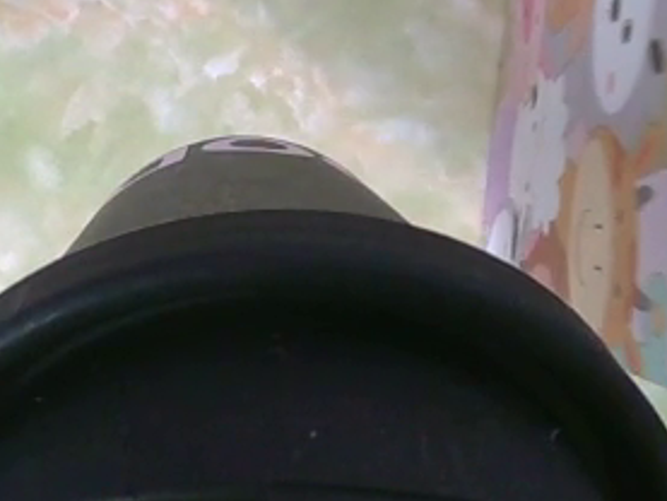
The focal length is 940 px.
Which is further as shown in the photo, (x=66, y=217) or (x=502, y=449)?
(x=66, y=217)

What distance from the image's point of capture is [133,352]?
0.08 metres

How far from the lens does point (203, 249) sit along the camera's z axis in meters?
0.08

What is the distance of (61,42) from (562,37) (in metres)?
0.19

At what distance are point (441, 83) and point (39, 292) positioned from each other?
0.29m

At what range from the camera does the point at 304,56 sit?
357 millimetres

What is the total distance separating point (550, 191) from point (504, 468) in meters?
0.21

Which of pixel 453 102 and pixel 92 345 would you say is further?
pixel 453 102

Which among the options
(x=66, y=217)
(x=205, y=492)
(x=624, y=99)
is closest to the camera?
(x=205, y=492)

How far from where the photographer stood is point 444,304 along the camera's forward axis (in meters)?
0.09

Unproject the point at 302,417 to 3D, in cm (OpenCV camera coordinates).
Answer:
(-0.3, 1.3, 7.4)

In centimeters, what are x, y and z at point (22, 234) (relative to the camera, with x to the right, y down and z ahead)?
(-12.0, -0.6, 35.4)

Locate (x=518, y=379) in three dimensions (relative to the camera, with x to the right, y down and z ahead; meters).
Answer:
(0.017, 0.012, 0.090)

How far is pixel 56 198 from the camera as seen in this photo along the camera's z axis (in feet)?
1.16

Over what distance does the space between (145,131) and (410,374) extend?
0.951 feet

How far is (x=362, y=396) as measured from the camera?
0.08 meters

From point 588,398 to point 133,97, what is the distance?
29.2 cm

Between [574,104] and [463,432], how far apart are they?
0.20 m

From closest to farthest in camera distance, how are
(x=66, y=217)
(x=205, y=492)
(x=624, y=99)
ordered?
1. (x=205, y=492)
2. (x=624, y=99)
3. (x=66, y=217)

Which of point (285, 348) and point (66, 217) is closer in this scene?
point (285, 348)

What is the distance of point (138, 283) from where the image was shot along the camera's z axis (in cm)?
8.0

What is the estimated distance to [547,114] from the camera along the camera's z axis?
0.28 meters

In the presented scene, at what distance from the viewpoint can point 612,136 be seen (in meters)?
0.23
